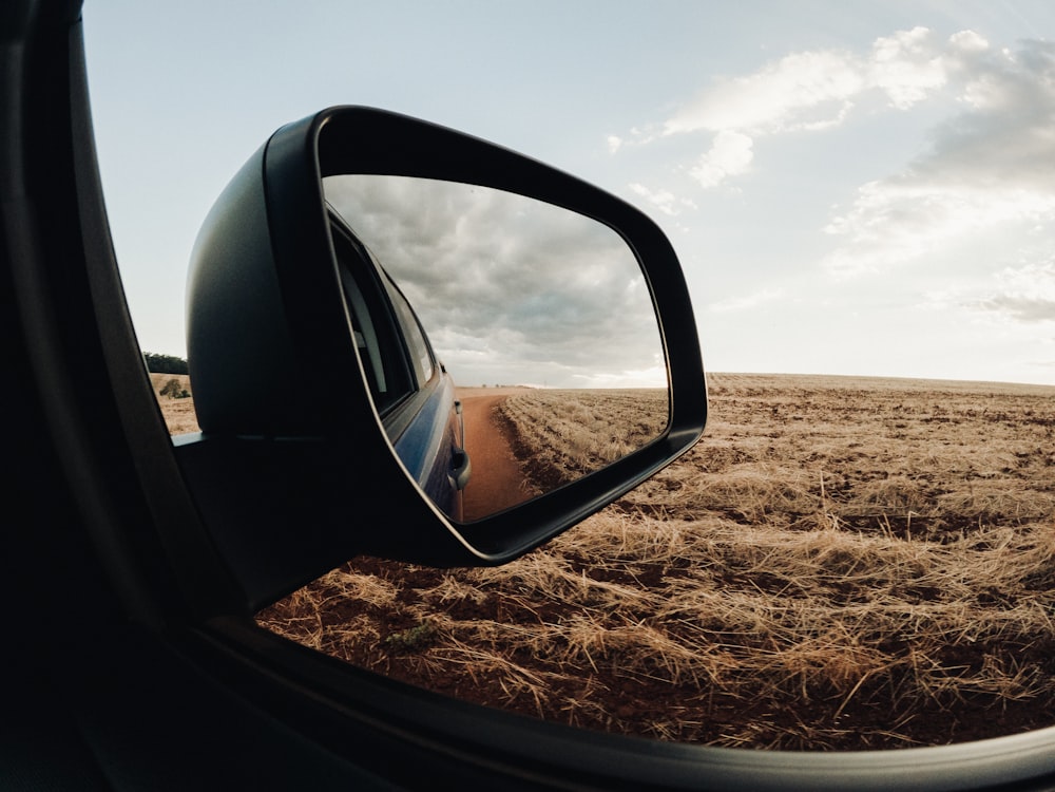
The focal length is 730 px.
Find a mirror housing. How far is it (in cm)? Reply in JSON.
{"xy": [310, 373], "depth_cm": 31.4}
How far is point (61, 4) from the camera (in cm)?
29.2
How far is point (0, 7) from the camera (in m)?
0.29
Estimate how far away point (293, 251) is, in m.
0.31
